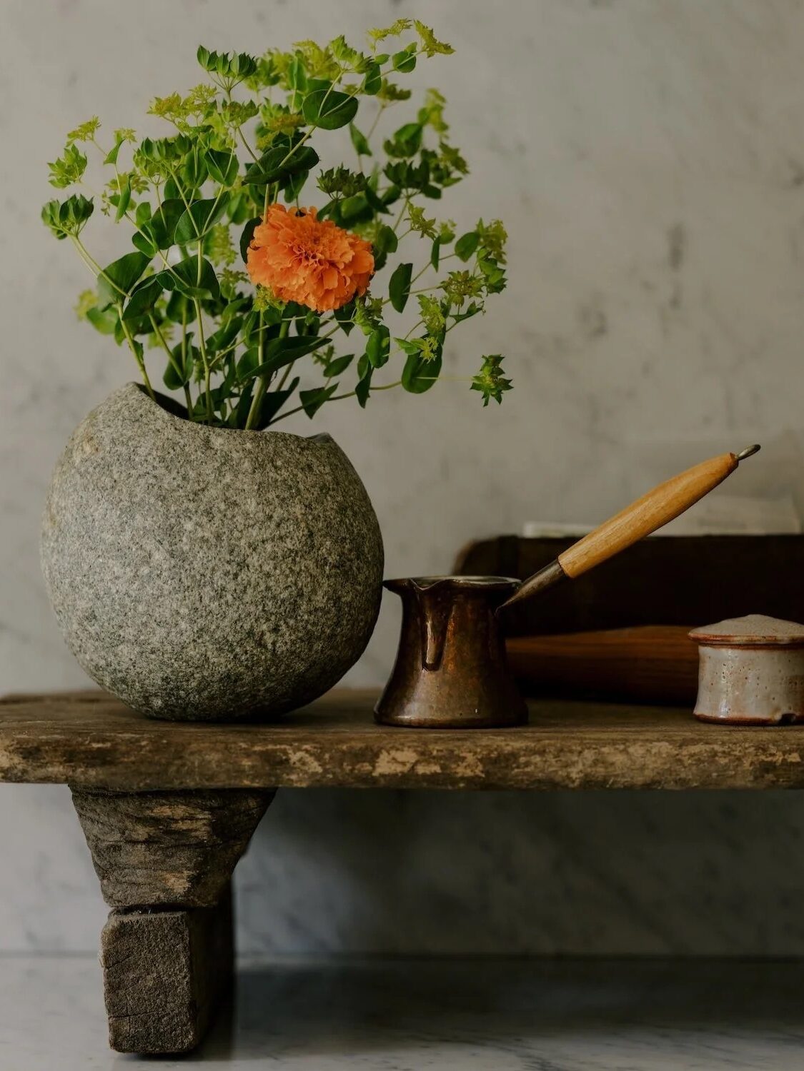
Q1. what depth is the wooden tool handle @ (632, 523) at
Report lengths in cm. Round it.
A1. 93 centimeters

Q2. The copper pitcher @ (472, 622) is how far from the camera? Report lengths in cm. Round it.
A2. 96 centimeters

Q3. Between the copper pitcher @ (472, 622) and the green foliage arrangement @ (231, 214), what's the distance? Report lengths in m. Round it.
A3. 0.28 meters

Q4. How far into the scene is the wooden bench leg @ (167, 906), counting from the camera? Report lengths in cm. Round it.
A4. 92 centimeters

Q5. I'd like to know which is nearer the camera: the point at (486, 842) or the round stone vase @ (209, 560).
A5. the round stone vase @ (209, 560)

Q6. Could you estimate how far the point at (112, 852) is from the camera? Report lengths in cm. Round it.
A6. 91 centimeters

